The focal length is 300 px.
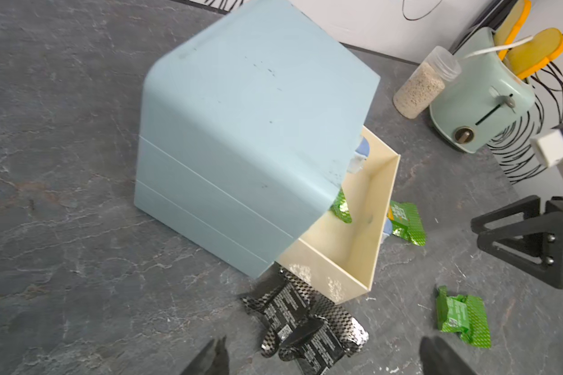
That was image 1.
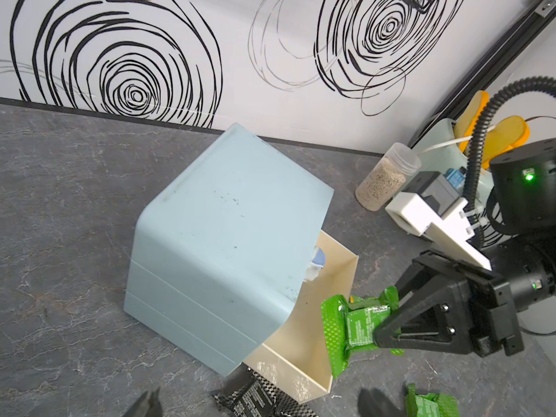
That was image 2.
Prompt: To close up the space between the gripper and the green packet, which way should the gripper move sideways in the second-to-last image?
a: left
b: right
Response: b

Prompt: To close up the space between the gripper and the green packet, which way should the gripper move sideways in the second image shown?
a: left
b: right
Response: b

